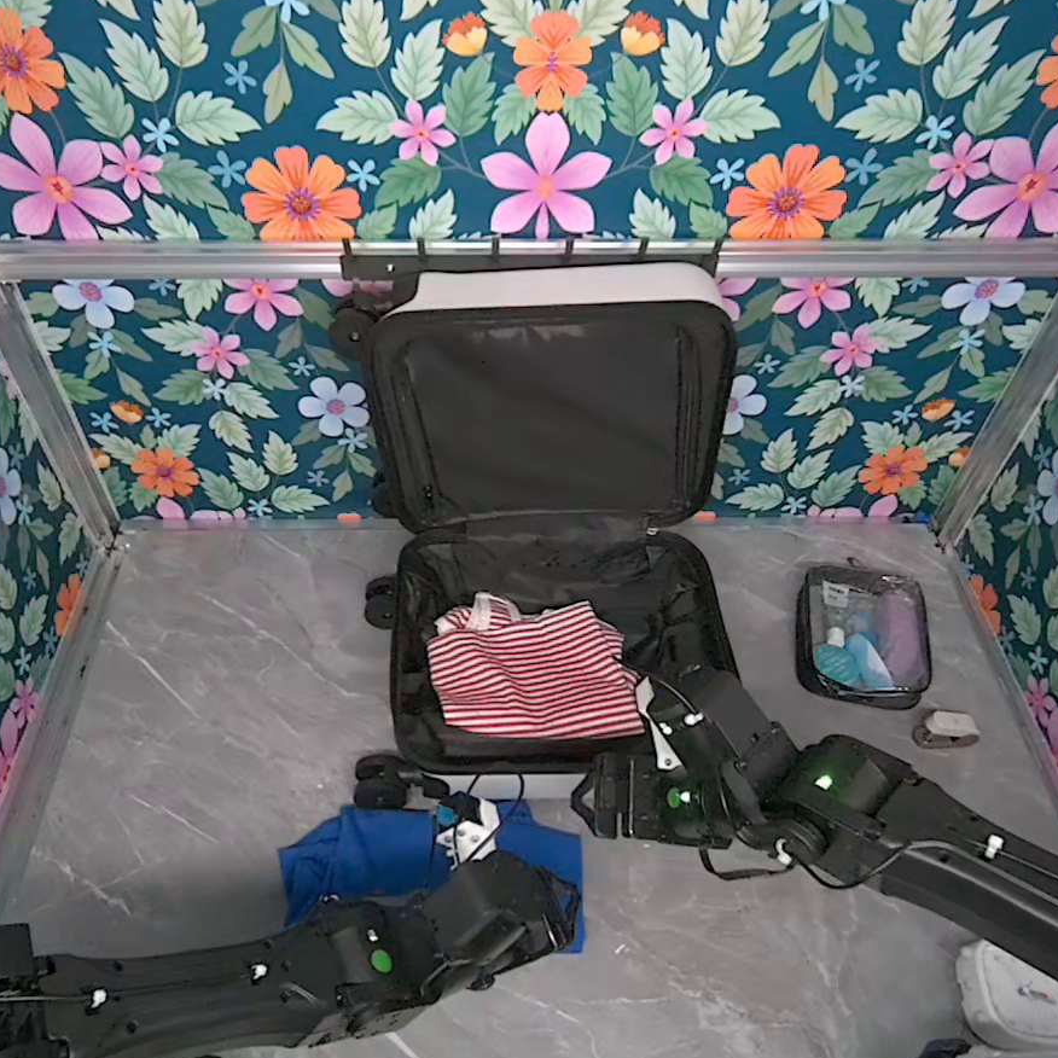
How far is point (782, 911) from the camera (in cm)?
89.1
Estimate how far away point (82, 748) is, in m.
1.007
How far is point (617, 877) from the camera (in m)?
0.902
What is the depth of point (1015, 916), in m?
0.474
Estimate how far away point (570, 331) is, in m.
0.873
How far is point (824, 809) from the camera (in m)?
0.544
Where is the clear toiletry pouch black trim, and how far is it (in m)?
(862, 633), 1.095 m
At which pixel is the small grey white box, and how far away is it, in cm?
(942, 728), 97.6 cm
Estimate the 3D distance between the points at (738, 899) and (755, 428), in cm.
59.0
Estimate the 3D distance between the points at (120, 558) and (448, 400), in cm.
56.5
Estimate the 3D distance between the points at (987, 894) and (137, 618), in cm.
97.4
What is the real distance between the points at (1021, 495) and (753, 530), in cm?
32.4
